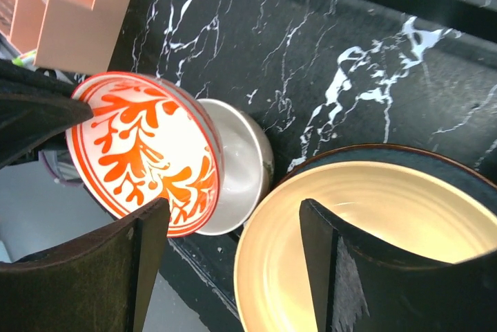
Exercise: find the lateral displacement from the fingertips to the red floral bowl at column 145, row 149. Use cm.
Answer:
Maybe 6.9cm left.
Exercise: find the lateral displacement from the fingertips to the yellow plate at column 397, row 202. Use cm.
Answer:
Maybe 10.7cm right.
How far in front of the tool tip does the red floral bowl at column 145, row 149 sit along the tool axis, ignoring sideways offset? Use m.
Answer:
About 0.075m, forward only.
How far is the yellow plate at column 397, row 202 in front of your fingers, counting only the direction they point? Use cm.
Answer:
2.7cm forward.
